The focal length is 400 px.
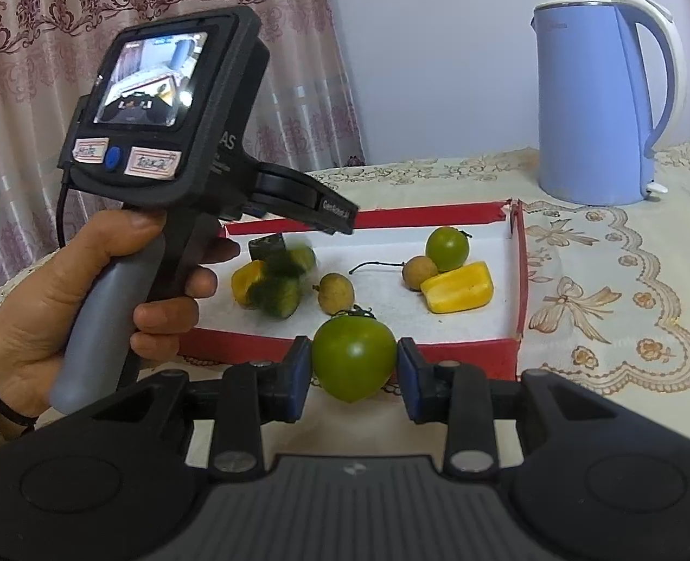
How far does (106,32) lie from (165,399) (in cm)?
118.2

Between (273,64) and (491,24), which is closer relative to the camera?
(491,24)

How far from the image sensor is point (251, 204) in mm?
186

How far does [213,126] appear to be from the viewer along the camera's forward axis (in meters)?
0.134

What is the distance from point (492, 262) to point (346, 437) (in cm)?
19.3

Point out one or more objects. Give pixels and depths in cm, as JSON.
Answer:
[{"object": "embroidered tablecloth", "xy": [663, 337], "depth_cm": 19.6}, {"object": "small round longan", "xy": [336, 293], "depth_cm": 29.4}, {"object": "glossy green tomato", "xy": [353, 358], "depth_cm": 13.4}]

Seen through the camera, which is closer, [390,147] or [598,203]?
[598,203]

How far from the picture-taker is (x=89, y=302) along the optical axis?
151 millimetres

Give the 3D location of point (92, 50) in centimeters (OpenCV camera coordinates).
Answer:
(-71.6, -62.1, 83.0)

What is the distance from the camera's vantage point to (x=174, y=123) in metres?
0.136

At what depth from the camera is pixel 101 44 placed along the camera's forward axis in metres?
0.826

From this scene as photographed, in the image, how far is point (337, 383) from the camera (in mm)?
137

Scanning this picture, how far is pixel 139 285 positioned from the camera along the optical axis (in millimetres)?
162

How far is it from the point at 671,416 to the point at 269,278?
0.294 meters

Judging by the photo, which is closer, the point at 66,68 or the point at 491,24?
the point at 66,68

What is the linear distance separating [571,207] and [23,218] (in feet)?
3.696

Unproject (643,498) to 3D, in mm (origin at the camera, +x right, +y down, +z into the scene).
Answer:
(43, 33, 41)

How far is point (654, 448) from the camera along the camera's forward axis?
5.0 centimetres
